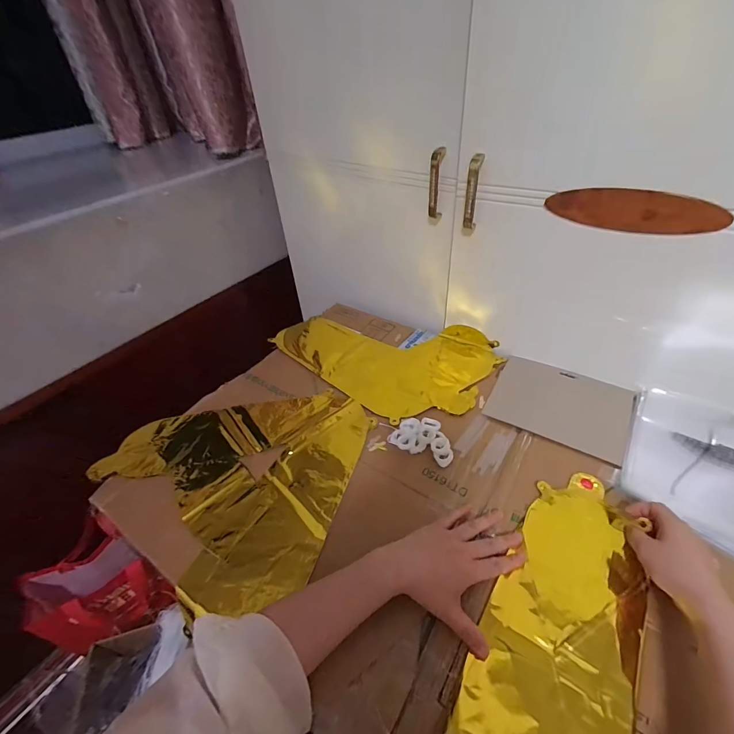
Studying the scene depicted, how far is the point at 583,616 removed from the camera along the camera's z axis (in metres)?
0.375

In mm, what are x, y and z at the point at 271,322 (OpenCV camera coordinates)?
(-284, -131, 1098)

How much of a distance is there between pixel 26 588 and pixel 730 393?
1.334 m

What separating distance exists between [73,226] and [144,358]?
29.5cm

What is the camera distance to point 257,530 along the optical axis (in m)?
0.468

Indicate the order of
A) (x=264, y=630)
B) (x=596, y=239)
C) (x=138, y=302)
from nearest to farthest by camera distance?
(x=264, y=630) < (x=596, y=239) < (x=138, y=302)

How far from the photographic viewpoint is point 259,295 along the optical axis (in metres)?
1.055

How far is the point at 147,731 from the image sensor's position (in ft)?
0.878

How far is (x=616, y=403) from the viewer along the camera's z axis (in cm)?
60.5

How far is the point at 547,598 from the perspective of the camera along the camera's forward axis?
0.391m

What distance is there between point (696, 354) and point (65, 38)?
188.3cm

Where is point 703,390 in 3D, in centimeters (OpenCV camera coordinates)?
(51.1, 3.5, 55.9)

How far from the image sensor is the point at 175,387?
92.7cm

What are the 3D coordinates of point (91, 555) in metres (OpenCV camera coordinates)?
(-0.652, 0.445, 0.871)

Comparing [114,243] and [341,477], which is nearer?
[341,477]

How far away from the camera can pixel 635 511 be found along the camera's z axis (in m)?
0.434

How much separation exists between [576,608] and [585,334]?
1.399 ft

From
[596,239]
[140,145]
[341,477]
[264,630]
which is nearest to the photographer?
[264,630]

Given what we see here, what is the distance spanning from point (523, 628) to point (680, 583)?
0.496 ft

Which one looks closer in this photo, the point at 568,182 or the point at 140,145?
the point at 568,182

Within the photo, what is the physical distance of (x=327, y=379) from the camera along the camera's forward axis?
669 millimetres

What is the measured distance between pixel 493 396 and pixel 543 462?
134mm
